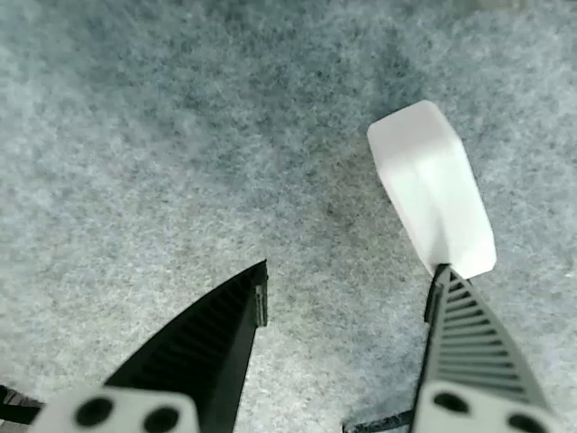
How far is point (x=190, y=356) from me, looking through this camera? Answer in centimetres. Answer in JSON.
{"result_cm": 9.0}

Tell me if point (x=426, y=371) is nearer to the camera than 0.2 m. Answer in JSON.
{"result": true}

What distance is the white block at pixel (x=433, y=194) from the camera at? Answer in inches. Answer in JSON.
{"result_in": 4.3}

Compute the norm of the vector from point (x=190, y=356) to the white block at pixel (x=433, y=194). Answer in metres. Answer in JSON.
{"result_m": 0.073}

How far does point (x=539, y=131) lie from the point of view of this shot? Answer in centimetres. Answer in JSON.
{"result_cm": 11.7}

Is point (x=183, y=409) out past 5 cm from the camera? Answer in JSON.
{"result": true}

